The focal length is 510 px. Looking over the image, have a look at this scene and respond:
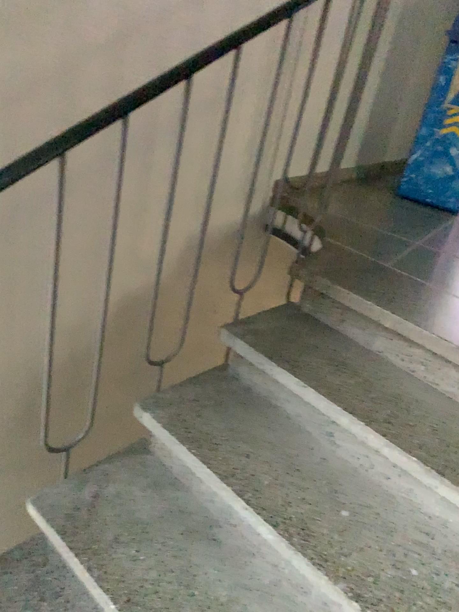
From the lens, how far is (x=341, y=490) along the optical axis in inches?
50.5

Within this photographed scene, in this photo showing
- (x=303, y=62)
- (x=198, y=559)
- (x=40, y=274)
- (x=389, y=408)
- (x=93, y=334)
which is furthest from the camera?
(x=303, y=62)

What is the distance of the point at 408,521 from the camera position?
4.04 ft

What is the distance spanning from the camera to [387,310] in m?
1.52

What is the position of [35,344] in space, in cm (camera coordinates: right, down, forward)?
(-60, 14, 157)

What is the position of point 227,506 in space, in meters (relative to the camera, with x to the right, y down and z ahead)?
(0.00, 0.54, 1.32)

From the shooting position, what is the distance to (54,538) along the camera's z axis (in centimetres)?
121

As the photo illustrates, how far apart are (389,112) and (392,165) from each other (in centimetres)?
45

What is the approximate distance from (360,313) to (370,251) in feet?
1.64

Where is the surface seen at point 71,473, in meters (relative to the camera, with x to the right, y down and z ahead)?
(-0.60, 0.67, 1.96)

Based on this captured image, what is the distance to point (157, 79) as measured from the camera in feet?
5.08

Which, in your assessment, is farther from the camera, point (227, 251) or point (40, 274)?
point (227, 251)

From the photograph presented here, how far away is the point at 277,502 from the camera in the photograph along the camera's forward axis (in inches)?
47.6

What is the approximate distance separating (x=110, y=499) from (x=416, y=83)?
10.7 feet

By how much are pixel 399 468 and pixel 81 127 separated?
118cm

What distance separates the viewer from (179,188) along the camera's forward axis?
1868 millimetres

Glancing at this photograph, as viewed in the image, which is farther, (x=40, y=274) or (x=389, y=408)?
(x=40, y=274)

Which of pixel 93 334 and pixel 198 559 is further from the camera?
pixel 93 334

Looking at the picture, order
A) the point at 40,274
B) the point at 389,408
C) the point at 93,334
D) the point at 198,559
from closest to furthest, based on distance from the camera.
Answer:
the point at 198,559
the point at 389,408
the point at 40,274
the point at 93,334

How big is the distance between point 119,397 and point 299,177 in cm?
129

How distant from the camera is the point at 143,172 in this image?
167cm

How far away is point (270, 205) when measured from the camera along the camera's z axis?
224 centimetres

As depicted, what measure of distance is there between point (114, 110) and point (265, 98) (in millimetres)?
830
